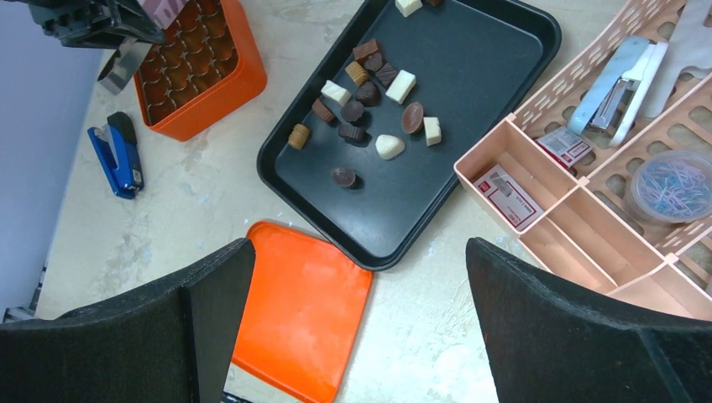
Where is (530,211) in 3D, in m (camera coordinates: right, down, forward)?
(0.168, 0.004, 0.366)

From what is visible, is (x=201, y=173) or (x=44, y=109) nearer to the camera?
(x=201, y=173)

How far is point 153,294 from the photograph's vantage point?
3.44 inches

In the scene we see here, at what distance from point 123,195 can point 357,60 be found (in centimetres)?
42.0

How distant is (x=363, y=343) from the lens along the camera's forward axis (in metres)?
0.422

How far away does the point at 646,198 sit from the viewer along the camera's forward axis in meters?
0.308

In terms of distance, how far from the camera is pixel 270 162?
1.631ft

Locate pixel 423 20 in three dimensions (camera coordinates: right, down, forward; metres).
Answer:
(0.077, -0.238, 0.461)

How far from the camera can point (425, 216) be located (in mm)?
399

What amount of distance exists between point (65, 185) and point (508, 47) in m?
0.813

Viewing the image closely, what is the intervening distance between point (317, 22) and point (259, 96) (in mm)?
135

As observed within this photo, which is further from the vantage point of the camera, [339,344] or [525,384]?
[339,344]

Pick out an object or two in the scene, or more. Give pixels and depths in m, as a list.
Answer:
- white stapler (617, 75): 0.344 m

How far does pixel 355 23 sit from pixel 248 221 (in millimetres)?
300

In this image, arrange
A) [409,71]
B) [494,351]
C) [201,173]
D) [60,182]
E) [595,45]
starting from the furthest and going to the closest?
[60,182], [201,173], [409,71], [595,45], [494,351]

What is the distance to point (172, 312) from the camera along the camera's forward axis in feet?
0.282

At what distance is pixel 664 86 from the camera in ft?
1.118

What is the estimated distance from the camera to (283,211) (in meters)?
0.488
